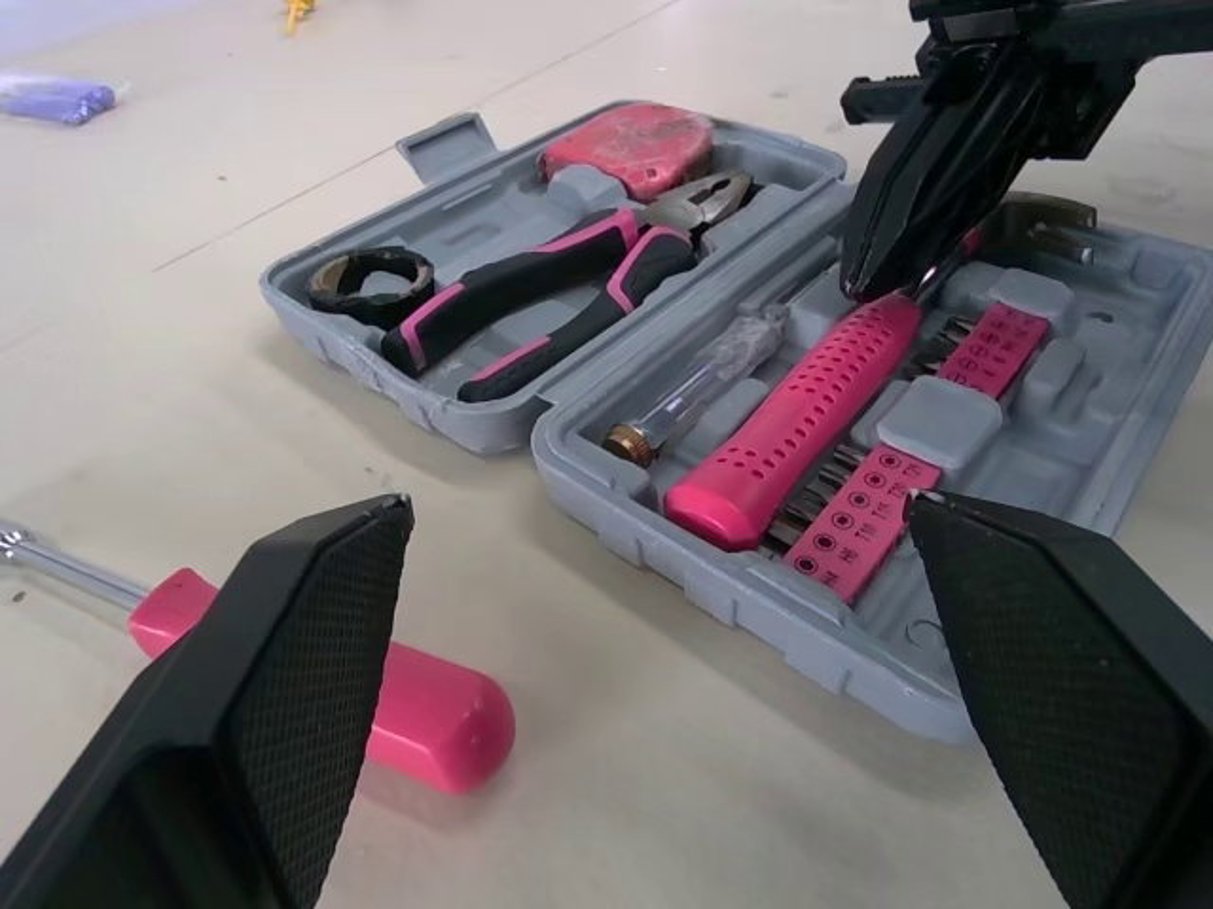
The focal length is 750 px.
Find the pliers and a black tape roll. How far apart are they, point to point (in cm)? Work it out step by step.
Pliers: at (651, 241), depth: about 24.5 cm
Black tape roll: at (334, 285), depth: about 25.4 cm
Offset across the image: about 10.9 cm
Depth offset = 25.4 - 24.5 = 0.9 cm
Distance = sqrt(offset across the image^2 + depth offset^2) = sqrt(10.9^2 + 0.9^2) = 10.9 cm
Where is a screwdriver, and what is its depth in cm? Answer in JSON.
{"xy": [444, 718], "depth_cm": 13.6}
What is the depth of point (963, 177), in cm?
19.4
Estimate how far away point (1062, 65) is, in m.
0.193
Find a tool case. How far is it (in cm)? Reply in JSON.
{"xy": [1064, 445], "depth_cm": 19.0}
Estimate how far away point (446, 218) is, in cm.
28.7
